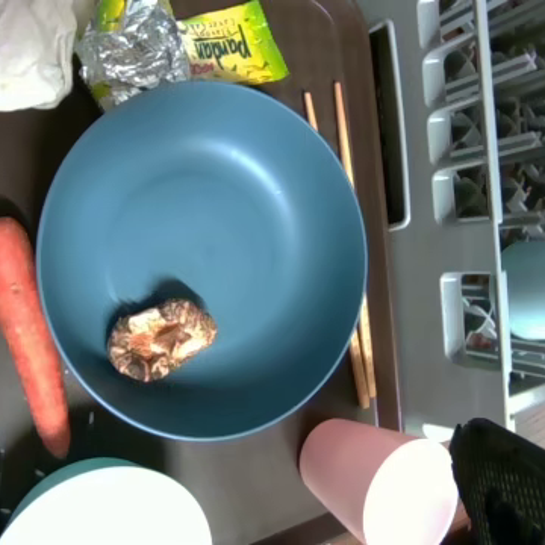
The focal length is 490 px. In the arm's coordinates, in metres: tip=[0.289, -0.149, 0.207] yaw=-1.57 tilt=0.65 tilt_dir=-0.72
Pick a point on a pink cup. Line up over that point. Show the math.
Pink cup: pixel (377, 471)
Spot straight below the gripper: (73, 341)
Gap right in the picture ≈ 0.162 m
Gap up in the picture ≈ -0.076 m
Picture right, in the arm's axes = (cos(yaw), sin(yaw)) = (cos(-1.57), sin(-1.57)) = (0.001, -1.000)
Picture up, in the arm's axes = (-sin(yaw), cos(yaw)) = (1.000, 0.001)
Move = gap right × picture right + gap up × picture up = 0.162 × (0.001, -1.000) + (-0.076) × (1.000, 0.001) = (-0.076, -0.162) m
Target = tip + move = (0.289, -0.149) + (-0.076, -0.162) = (0.213, -0.311) m
Distance to move = √((-0.076)² + (-0.162)²) = 0.179 m
Already lined up (within 0.02 m)? 0.179 ≥ 0.02, so no
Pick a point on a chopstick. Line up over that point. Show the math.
Chopstick: pixel (364, 385)
Spot straight below the gripper: (73, 341)
Gap right in the picture ≈ 0.220 m
Gap up in the picture ≈ -0.047 m
Picture right, in the arm's axes = (cos(yaw), sin(yaw)) = (cos(-1.57), sin(-1.57)) = (0.001, -1.000)
Picture up, in the arm's axes = (-sin(yaw), cos(yaw)) = (1.000, 0.001)
Move = gap right × picture right + gap up × picture up = 0.220 × (0.001, -1.000) + (-0.047) × (1.000, 0.001) = (-0.047, -0.220) m
Target = tip + move = (0.289, -0.149) + (-0.047, -0.220) = (0.242, -0.369) m
Distance to move = √((-0.047)² + (-0.220)²) = 0.225 m
Already lined up (within 0.02 m)? 0.225 ≥ 0.02, so no
